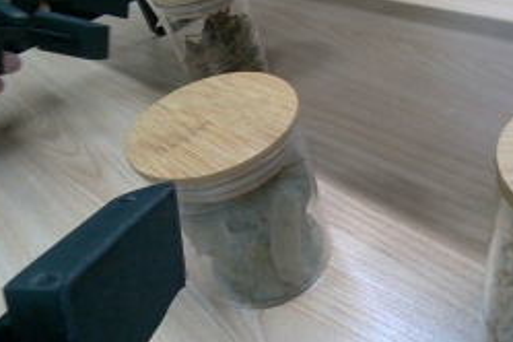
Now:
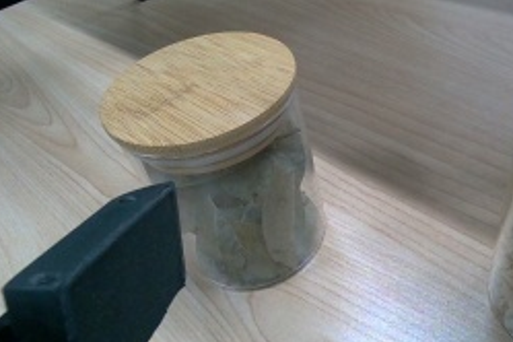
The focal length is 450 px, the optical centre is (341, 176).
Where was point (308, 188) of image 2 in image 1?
[313, 212]
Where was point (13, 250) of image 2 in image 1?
hidden
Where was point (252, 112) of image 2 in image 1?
[258, 147]
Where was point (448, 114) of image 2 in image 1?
[447, 139]
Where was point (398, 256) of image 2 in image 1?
[399, 275]
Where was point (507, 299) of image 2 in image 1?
[498, 314]
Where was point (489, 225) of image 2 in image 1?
[484, 244]
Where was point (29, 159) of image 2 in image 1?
[59, 188]
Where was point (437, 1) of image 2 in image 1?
[439, 29]
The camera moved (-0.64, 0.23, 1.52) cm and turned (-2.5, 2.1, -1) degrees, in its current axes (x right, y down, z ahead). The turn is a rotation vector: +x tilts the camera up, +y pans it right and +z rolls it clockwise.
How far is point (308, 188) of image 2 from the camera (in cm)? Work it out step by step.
Match in image 1: (313, 212)
Lens distortion: small
Without the rotation = (313, 212) rotated by (2.5, -2.1, 1) degrees = (296, 192)
Parallax in x = 296 − 308 = -12 px
Pixels from centre = 296 − 341 = -45 px
Depth = (focal length × move right − pixels from centre × move ahead) / parallax = (450 × (-0.64) − (-45) × 1.52) / (-12) = (-288 − (-68.4)) / (-12) = -219.6 / (-12) = 18.3 cm
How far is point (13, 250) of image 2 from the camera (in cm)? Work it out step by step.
Match in image 1: hidden, so can't triangulate
Depth by eye ≈ 22.4 cm
